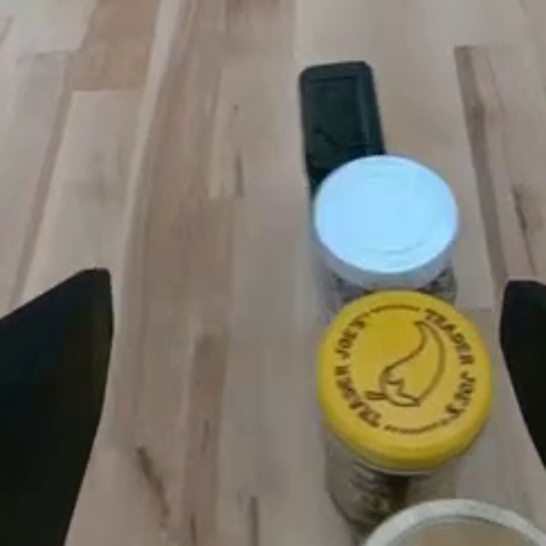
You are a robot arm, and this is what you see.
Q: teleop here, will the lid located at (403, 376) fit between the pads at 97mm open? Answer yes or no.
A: yes
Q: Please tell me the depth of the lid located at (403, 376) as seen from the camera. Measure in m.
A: 0.194m
